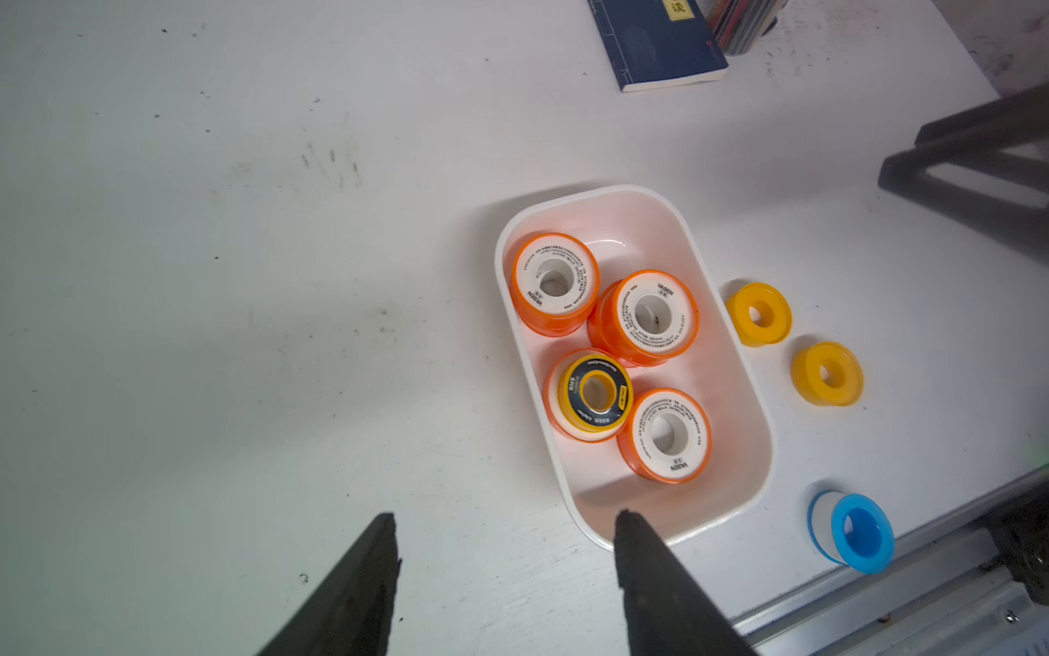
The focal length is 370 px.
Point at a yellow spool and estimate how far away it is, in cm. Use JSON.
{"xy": [839, 390], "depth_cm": 32.8}
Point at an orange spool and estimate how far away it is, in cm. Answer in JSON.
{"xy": [555, 276], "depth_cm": 30.6}
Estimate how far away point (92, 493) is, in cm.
26.7
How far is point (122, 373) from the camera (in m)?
0.288
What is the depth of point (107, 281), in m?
0.304
